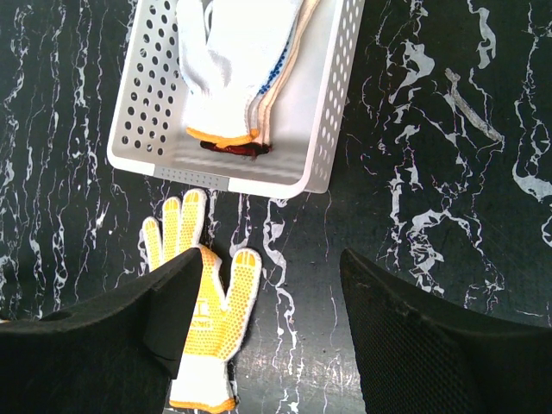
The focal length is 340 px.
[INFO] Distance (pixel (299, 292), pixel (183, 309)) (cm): 21.5
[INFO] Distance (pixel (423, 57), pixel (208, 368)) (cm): 35.9
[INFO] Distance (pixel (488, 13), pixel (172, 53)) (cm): 30.3
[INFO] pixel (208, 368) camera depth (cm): 34.2
